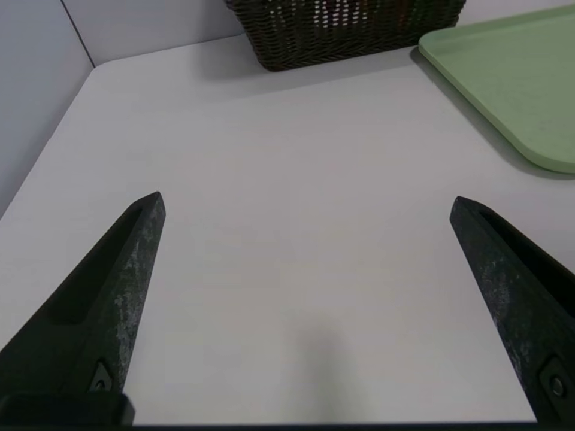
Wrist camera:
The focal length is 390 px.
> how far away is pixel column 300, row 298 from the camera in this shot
roughly 22.7 centimetres
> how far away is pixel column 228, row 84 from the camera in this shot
roughly 45.0 centimetres
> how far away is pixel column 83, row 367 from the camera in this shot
roughly 6.8 centimetres
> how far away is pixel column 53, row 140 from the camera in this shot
roughly 41.6 centimetres
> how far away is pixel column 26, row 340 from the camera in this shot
roughly 6.9 centimetres
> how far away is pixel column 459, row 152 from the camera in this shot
roughly 30.0 centimetres
